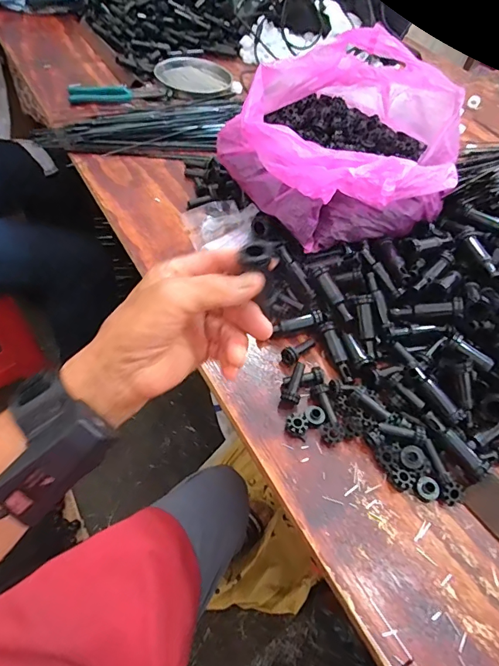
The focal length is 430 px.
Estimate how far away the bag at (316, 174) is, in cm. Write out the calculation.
Opposite edges: (217, 138), (459, 138)
Real size parallel to the image plane ≈ 28.0 cm
Size in the image = 459 − 217 = 242 px
Distance from the camera = focal length × real size / size in the image = 430 × 28.0 / 242 = 49.8 cm
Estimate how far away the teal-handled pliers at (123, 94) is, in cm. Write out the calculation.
Opposite edges: (67, 94), (166, 94)
Real size parallel to the image plane ≈ 16.0 cm
Size in the image = 166 − 67 = 99 px
Distance from the camera = focal length × real size / size in the image = 430 × 16.0 / 99 = 69.5 cm
